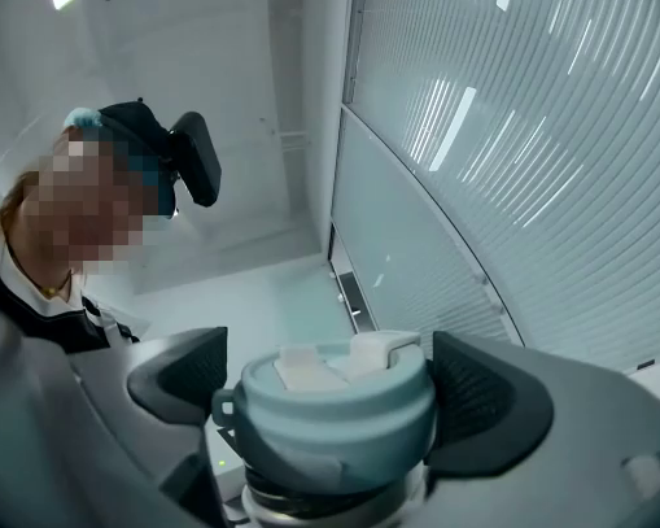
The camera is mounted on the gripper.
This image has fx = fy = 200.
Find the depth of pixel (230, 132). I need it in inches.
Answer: approx. 65.1 inches
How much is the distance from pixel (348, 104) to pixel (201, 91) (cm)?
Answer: approx. 145.8 centimeters
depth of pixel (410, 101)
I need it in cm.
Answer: approx. 53.1 centimeters
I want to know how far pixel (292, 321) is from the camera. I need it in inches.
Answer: approx. 90.2 inches
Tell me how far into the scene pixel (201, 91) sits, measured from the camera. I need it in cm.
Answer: approx. 118.8 centimeters
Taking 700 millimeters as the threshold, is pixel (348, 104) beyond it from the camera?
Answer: yes
